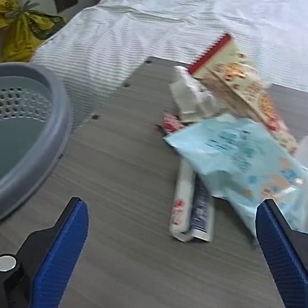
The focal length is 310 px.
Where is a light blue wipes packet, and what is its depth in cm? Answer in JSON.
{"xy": [238, 165], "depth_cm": 19.7}
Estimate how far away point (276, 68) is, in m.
0.487
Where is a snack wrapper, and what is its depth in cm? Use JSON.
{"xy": [241, 85], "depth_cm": 22.4}
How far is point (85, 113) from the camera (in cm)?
56.5
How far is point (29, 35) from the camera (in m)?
1.256
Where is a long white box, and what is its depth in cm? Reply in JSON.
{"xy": [193, 205], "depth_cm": 20.9}
